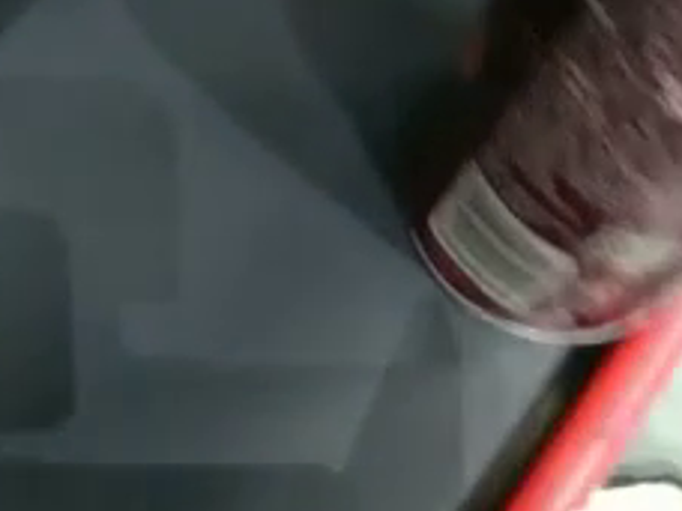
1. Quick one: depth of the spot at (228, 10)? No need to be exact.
About 22 centimetres.
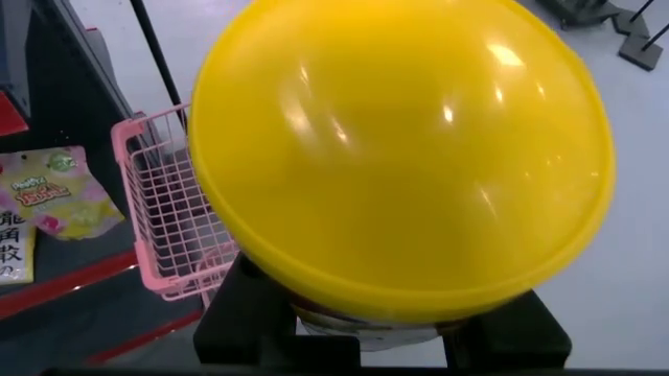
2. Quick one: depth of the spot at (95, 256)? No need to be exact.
About 68 centimetres.
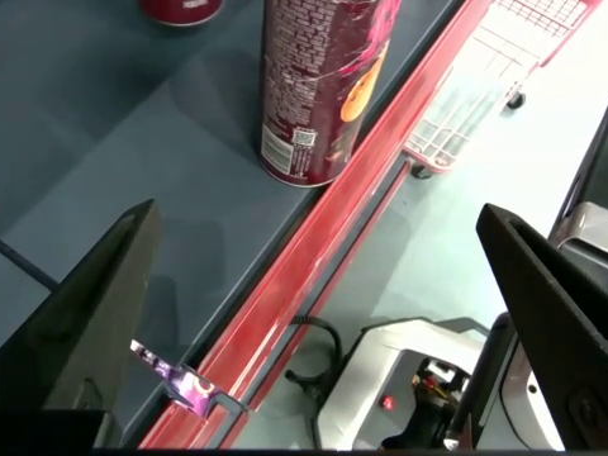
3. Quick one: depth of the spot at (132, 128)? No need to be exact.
About 29 centimetres.
